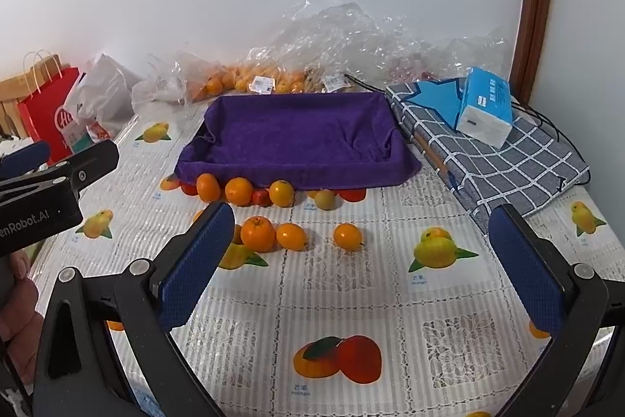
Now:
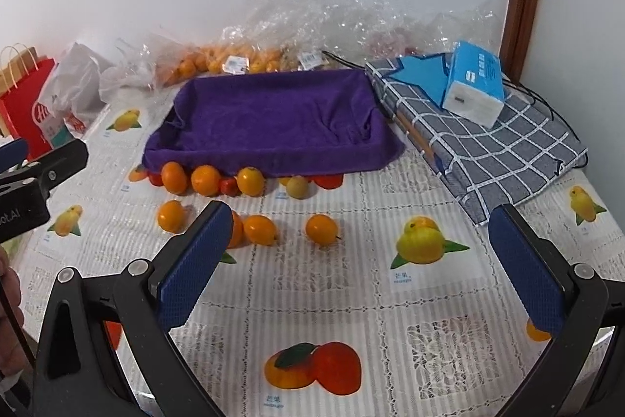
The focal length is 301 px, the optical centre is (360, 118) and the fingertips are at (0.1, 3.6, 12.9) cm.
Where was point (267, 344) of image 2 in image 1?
[297, 338]
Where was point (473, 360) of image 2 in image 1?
[481, 353]
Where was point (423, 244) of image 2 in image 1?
[437, 251]
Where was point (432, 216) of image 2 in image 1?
[445, 227]
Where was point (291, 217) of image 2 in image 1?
[318, 226]
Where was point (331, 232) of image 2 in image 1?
[356, 239]
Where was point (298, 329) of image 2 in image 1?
[325, 324]
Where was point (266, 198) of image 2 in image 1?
[295, 209]
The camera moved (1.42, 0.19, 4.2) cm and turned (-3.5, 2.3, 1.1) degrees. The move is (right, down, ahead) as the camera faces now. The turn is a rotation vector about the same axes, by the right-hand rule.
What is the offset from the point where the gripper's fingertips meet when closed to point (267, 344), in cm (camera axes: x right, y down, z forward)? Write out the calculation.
Match in image 1: (297, 338)
Lens distortion: too large to triangulate
Estimated depth ≈ 20.4 cm
Right of the camera ≈ -8.3 cm
Down from the camera ≈ 20.2 cm
From the fingertips = (right, down, depth) − fingertips = (-8.3, 20.2, 20.4) − (0.1, 3.6, 12.9) = (-8.4, 16.6, 7.5) cm
Between the fingers? no
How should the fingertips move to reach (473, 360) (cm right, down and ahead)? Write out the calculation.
Match in image 1: (481, 353)
Lens distortion: significant, but it mostly cancels in the depth
Corrected for the turn = (481, 353) rotated by (3.5, -2.3, -1.1) degrees = (466, 319)
Parallax in y = 319 − 360 = -41 px
Pixels from centre = 319 − 118 = 201 px
Depth = (focal length × move down − pixels from centre × move ahead) ÷ parallax = (301 × 0.19 − 201 × 4.2) ÷ (-41) = (57.19 − 844.2) ÷ (-41) = -787.01 ÷ (-41) = 19.2 cm
Right of the camera ≈ 10.2 cm
Down from the camera ≈ 21.8 cm
From the fingertips = (right, down, depth) − fingertips = (10.2, 21.8, 19.2) − (0.1, 3.6, 12.9) = (10.1, 18.2, 6.3) cm
Between the fingers? no
